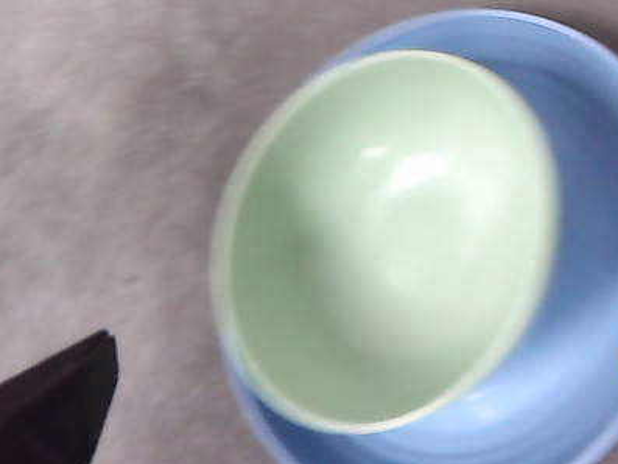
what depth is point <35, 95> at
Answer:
I'd say 51.0 centimeters.
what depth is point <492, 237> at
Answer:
I'd say 28.1 centimeters.
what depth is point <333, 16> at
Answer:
I'd say 36.1 centimeters.
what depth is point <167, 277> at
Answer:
I'd say 38.9 centimeters.
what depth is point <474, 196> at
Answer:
I'd say 29.1 centimeters.
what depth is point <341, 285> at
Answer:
I'd say 31.4 centimeters.
